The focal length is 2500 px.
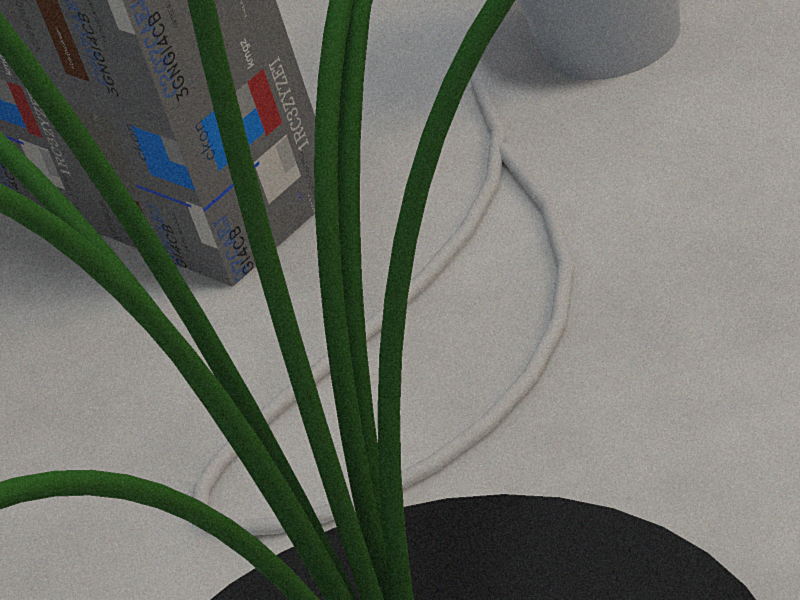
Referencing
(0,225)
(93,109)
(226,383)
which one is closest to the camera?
(226,383)

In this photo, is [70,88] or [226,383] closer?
[226,383]

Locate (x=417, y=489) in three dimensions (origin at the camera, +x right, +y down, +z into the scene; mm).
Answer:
(5, 56, 744)

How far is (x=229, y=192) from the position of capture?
828 millimetres

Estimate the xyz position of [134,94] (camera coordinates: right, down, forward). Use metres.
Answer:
(-0.085, -0.066, 0.803)

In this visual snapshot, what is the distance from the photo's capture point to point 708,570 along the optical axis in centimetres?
50.8

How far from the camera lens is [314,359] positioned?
31.62 inches

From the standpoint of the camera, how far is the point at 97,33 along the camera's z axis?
794mm

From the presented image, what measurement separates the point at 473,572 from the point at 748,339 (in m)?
0.26

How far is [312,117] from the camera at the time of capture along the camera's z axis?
33.37 inches

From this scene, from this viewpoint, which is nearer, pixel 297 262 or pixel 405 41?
pixel 297 262

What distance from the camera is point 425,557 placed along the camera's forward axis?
531mm

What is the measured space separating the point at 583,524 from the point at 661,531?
0.057ft

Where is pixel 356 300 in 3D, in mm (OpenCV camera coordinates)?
(-8, 0, 436)

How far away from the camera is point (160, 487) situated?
0.40 metres

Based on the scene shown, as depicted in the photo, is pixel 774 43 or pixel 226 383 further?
pixel 774 43

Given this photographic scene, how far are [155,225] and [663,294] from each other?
0.18 metres

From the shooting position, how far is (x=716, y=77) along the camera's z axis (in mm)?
865

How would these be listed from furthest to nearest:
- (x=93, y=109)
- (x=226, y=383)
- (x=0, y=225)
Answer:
(x=0, y=225)
(x=93, y=109)
(x=226, y=383)

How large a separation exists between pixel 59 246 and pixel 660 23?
0.52 m

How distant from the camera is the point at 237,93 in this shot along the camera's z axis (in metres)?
0.82

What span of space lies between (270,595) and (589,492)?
20.8cm

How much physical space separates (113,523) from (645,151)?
221mm
